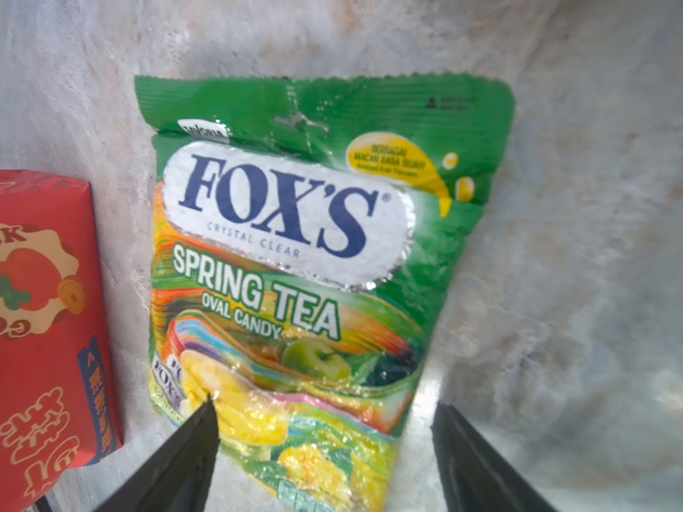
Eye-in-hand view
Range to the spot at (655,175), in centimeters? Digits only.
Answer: 7.2
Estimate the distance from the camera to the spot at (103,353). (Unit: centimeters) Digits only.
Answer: 20.3
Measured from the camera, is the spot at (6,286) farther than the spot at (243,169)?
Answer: Yes
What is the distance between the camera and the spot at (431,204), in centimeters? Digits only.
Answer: 7.5
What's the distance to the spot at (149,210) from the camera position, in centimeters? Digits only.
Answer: 16.0
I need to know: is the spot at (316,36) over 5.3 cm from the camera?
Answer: Yes
